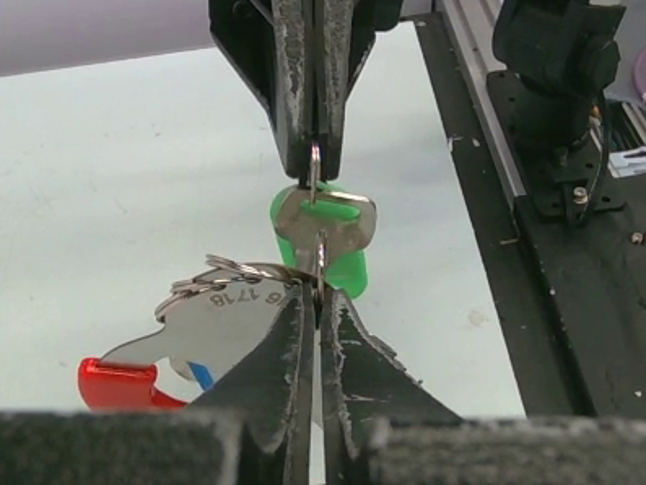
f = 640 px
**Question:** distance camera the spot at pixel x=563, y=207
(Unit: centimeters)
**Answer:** The spot at pixel x=563, y=207 appears at a camera distance of 50.0 centimeters.

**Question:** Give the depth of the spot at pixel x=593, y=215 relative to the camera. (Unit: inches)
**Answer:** Measured from the camera, the spot at pixel x=593, y=215 is 19.7 inches away.

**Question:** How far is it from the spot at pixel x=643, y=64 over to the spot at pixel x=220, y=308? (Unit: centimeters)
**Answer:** The estimated distance from the spot at pixel x=220, y=308 to the spot at pixel x=643, y=64 is 60.5 centimeters.

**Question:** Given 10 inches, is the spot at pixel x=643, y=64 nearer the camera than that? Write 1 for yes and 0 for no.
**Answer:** 0

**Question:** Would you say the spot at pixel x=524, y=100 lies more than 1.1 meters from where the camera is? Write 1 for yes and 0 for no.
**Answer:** 0

